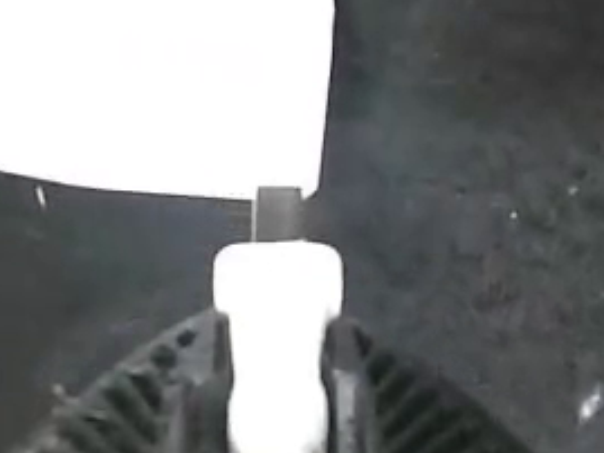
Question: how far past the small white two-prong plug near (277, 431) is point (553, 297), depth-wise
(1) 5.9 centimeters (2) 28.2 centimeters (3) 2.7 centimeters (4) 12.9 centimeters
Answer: (1)

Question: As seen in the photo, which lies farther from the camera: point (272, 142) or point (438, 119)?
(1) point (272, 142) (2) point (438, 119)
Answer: (2)

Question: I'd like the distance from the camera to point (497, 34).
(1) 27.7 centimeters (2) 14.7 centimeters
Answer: (2)

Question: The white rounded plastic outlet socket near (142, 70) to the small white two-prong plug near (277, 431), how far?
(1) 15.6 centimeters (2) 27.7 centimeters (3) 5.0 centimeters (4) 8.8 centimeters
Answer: (3)

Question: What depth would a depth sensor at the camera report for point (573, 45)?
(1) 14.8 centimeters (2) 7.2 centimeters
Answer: (1)

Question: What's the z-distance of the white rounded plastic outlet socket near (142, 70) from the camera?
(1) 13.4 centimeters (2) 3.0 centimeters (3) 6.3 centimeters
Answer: (1)

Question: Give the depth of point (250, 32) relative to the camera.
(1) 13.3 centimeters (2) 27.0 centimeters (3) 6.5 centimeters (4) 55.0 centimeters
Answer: (1)

